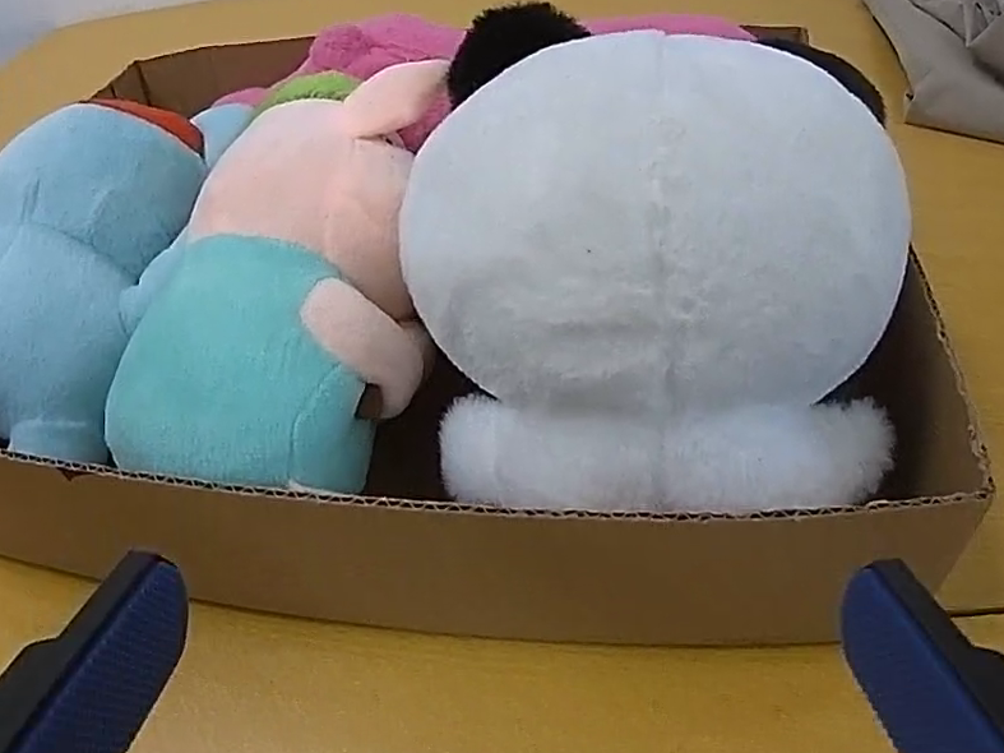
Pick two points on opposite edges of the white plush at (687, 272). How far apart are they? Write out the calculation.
True size ≈ 14.4 cm
Edge pixels: (403, 266), (902, 278)
Size in pixels = √((902 - 403)² + (278 - 266)²) = 499 px
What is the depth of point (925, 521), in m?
0.18
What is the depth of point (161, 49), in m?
0.77
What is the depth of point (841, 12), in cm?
71.8
